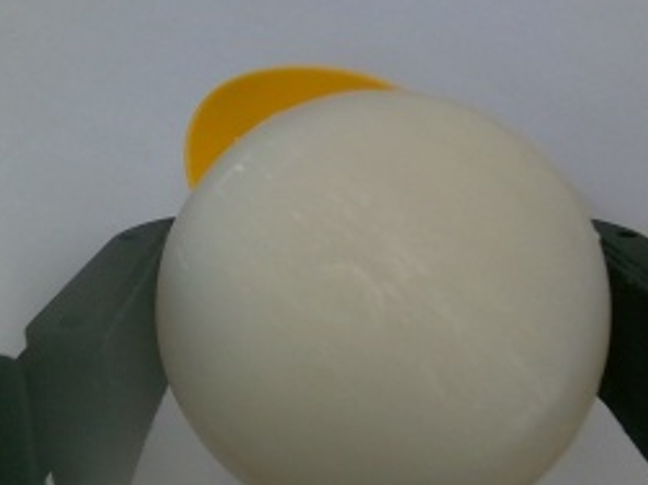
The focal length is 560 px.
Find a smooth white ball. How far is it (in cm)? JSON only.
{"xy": [380, 305], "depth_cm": 6.9}
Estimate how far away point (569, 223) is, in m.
0.078
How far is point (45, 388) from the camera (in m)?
0.067
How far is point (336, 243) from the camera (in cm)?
7.1
